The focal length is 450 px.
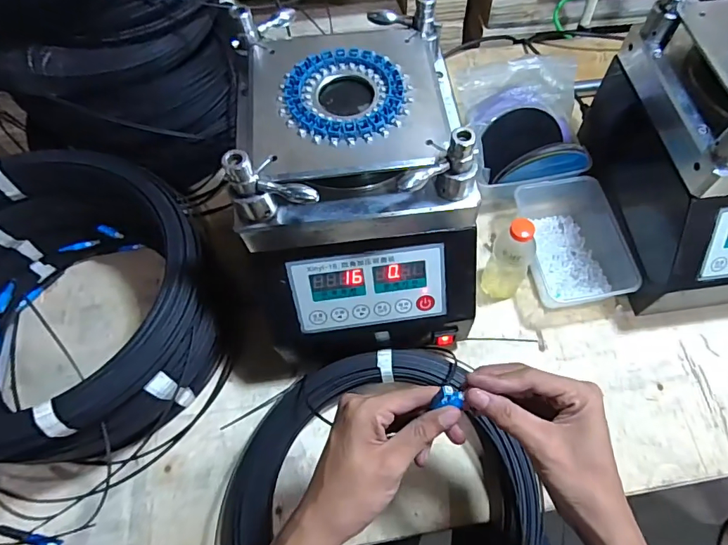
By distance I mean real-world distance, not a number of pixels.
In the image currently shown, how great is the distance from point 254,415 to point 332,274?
0.732ft

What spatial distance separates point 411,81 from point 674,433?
0.503 metres

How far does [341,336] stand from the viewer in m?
0.559

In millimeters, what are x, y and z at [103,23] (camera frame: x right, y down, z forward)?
(-280, -272, 513)

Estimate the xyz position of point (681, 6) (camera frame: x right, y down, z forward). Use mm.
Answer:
(327, -274, 426)

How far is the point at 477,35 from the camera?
36.55 inches

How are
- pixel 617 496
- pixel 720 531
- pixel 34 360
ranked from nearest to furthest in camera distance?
pixel 617 496 < pixel 34 360 < pixel 720 531

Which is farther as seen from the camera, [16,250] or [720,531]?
[720,531]

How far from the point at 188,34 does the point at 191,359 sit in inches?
15.39

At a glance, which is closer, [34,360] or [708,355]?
[708,355]

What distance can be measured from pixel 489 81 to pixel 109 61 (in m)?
0.461

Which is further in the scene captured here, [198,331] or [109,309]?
[109,309]

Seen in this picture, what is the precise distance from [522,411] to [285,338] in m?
0.321

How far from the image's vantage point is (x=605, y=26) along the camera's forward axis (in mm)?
790

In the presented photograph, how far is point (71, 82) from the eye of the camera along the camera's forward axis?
558 mm

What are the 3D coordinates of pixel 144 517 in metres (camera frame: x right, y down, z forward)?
(-0.235, 0.265, 0.522)

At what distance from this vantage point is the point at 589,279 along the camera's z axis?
582 millimetres

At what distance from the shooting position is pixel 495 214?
2.154 feet

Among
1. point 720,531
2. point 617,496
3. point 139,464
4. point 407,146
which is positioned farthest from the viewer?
point 720,531

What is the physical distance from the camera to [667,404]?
0.522 meters

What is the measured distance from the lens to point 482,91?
593 millimetres

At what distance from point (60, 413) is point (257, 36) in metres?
0.379

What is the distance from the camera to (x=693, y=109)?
416 millimetres
